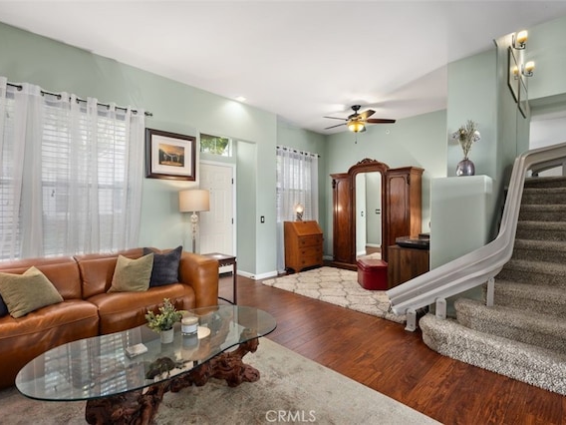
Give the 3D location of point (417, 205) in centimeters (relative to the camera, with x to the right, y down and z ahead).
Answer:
(243, -13, 511)

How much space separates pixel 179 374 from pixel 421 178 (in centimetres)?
512

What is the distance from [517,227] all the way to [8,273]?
15.9ft

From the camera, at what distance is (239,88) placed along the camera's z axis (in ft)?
13.6

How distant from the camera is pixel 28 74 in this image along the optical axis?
2.89 metres

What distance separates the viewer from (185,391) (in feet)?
6.33

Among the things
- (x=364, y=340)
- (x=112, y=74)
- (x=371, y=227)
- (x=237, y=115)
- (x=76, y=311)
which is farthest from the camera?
(x=371, y=227)

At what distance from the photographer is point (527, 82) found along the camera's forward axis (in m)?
4.71

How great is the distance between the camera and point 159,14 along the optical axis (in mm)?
2591

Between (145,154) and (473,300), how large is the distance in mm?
3996

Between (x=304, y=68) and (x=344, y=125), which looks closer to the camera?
(x=304, y=68)

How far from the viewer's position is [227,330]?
200 cm

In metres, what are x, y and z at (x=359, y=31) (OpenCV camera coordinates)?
(0.75, -1.78, 2.79)

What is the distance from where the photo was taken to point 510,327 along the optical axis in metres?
2.25

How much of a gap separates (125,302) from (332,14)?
124 inches

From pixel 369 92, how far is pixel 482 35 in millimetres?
1587

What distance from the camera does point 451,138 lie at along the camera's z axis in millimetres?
3383

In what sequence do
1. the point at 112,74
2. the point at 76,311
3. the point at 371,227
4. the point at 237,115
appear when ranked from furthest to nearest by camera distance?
the point at 371,227, the point at 237,115, the point at 112,74, the point at 76,311

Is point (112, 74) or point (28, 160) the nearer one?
point (28, 160)

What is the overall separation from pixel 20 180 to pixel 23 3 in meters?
1.52

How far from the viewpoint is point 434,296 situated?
275 cm

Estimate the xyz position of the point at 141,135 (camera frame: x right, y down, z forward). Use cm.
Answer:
(-174, -95, 355)

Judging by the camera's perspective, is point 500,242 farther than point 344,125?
No
